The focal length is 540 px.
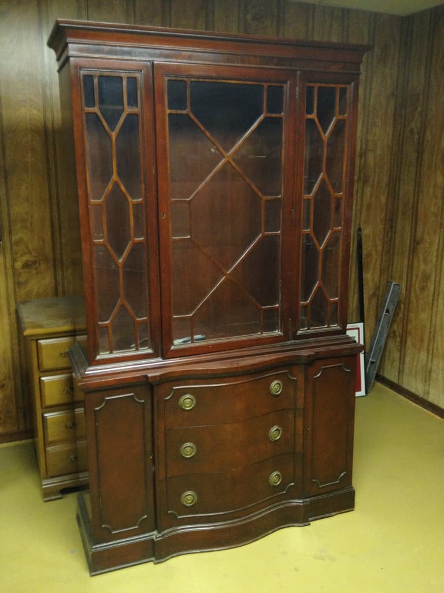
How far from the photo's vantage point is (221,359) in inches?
83.5

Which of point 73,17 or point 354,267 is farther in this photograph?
point 354,267

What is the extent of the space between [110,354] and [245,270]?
639mm

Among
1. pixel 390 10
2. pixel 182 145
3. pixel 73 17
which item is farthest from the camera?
pixel 390 10

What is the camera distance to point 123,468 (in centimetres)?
205

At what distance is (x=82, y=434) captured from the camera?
7.07ft

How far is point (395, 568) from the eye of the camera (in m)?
2.09

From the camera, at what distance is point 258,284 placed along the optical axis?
2.22 meters

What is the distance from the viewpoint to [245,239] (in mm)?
2215

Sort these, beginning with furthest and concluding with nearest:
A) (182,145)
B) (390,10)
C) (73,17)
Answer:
(390,10) → (73,17) → (182,145)

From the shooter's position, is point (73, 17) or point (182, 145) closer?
point (182, 145)

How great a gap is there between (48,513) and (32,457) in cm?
47

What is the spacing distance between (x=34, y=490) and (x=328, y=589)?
1426 mm

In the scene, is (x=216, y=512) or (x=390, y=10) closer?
(x=216, y=512)

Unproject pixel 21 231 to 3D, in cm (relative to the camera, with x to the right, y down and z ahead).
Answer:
(-103, -33, 275)

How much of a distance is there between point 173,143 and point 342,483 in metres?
1.65

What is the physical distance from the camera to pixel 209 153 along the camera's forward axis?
80.4 inches

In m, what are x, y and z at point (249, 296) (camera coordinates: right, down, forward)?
(0.11, 0.00, 2.21)

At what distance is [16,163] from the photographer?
266cm

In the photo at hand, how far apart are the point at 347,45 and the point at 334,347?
1.21 m

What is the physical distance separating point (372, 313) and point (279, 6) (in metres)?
2.00

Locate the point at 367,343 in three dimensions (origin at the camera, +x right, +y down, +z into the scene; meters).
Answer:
(1.01, 0.32, 3.71)

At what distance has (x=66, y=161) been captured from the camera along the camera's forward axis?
2.05 metres
